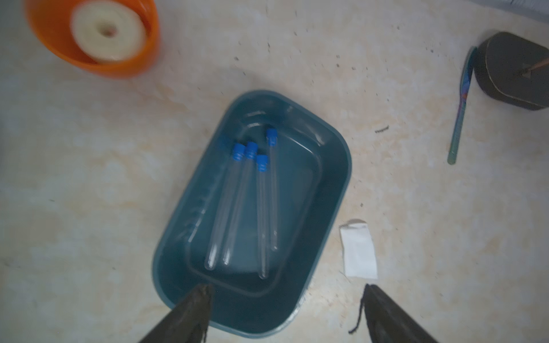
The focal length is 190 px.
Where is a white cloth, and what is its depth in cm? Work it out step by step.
Location: (359, 253)
Edge pixels: (355, 223), (361, 277)
Size in pixels = √((361 - 355)² + (277 - 223)²) = 54 px
True size ≈ 8.2 cm
Distance from the camera = focal length · true size / size in pixels = 190 · 8.2 / 54 = 28.9 cm
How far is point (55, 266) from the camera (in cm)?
21.2
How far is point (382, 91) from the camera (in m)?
0.325
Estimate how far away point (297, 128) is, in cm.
26.6
